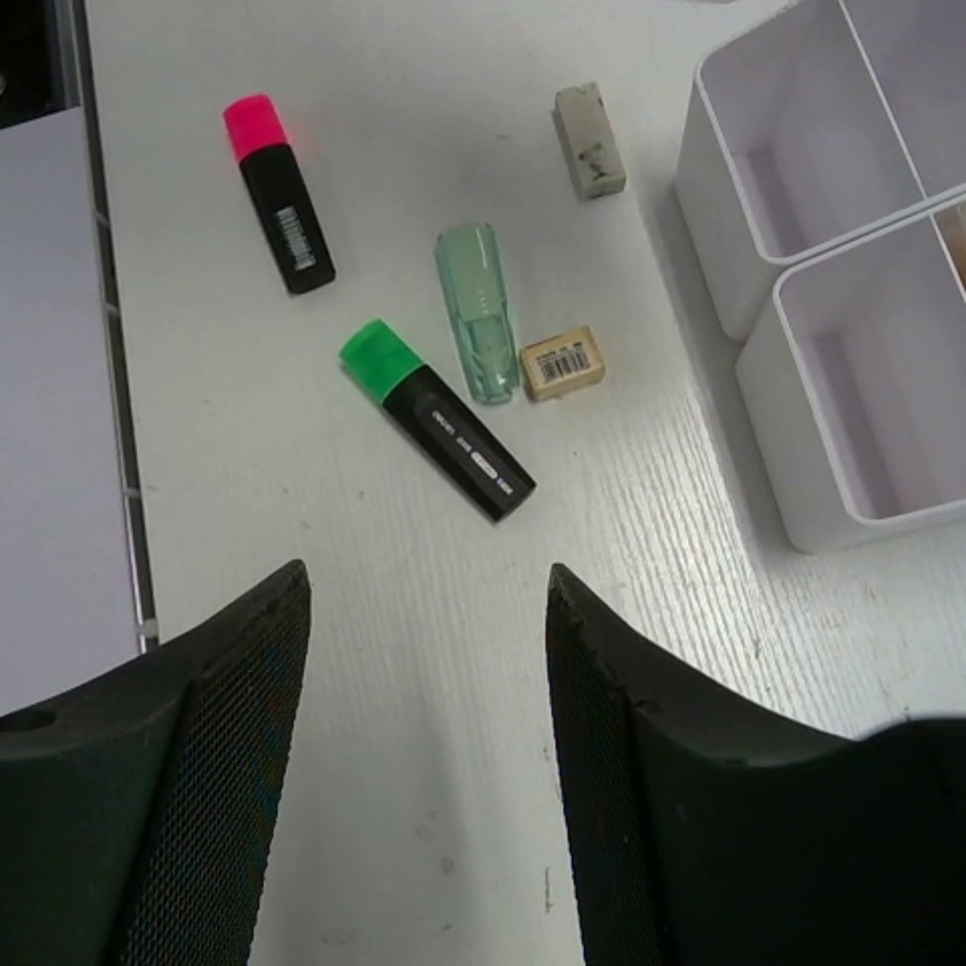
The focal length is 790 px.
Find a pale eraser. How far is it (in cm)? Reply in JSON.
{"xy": [582, 119], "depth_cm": 36.6}
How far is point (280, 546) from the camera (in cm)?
35.0
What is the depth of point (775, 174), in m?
0.356
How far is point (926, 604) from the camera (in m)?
0.311
